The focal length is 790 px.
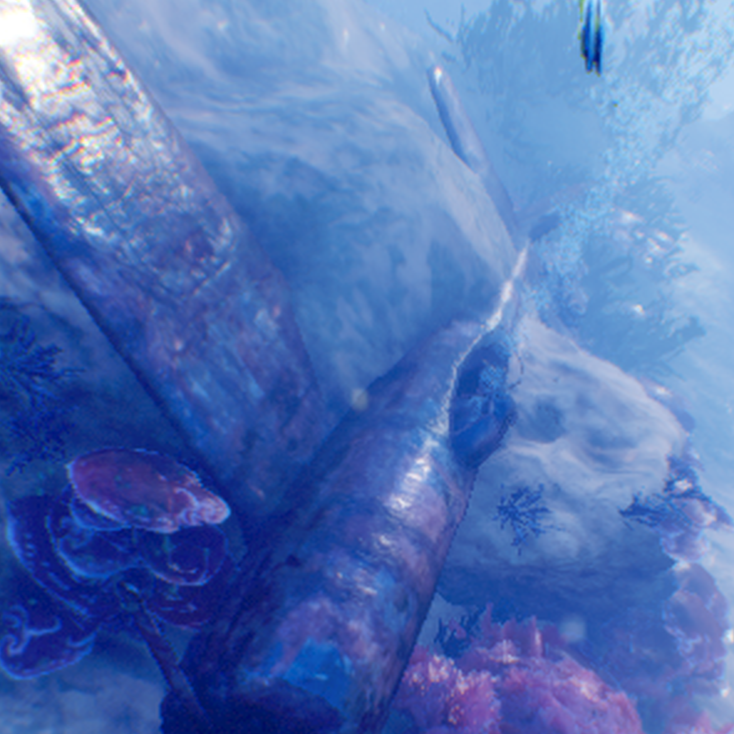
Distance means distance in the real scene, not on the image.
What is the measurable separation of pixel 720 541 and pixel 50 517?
36.9 feet

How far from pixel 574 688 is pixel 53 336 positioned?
18.1 ft

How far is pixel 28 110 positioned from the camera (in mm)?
6029

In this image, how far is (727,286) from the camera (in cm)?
1926

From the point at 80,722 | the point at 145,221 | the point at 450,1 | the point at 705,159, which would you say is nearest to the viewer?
the point at 80,722

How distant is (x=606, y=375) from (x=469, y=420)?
375 cm

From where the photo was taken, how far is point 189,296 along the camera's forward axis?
22.5 feet

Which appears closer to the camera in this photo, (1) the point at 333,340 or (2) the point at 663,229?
(1) the point at 333,340

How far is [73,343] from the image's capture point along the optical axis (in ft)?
22.0

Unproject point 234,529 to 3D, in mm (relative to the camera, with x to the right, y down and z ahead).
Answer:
(-1108, 1419, 6772)

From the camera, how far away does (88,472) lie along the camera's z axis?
5.74 m

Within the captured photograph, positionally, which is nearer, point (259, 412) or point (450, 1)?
point (259, 412)

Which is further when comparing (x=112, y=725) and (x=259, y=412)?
(x=259, y=412)

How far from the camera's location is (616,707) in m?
7.26

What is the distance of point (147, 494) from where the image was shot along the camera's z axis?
5.74 metres

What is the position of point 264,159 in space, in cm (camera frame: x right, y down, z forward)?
(-103, -210, 910)

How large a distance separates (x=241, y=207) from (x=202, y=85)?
8.37ft

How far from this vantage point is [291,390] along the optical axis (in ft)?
25.3

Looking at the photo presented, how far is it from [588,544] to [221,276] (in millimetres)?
4609

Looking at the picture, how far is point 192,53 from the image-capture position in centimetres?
1089

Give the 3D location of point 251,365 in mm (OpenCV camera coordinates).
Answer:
(-988, 47, 7286)

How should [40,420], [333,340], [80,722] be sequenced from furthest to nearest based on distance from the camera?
1. [333,340]
2. [40,420]
3. [80,722]

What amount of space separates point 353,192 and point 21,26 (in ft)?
11.9
